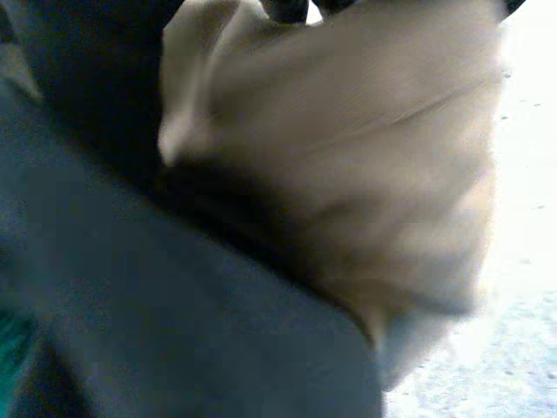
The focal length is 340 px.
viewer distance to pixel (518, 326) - 0.46 metres
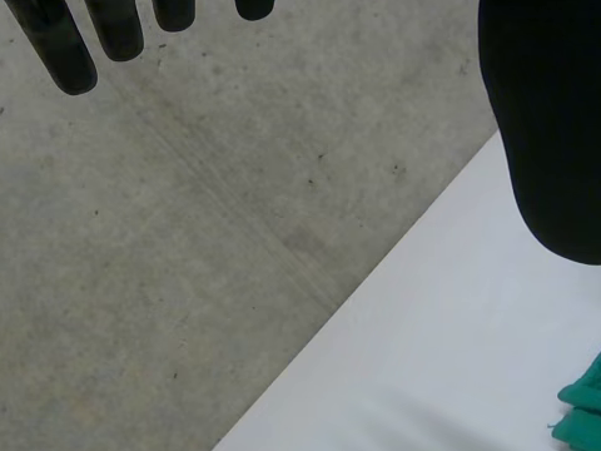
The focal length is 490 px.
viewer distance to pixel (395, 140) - 0.74 metres
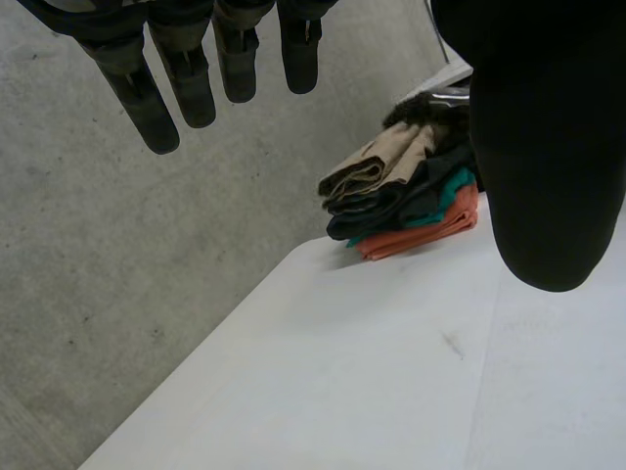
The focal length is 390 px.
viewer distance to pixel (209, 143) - 0.86 metres
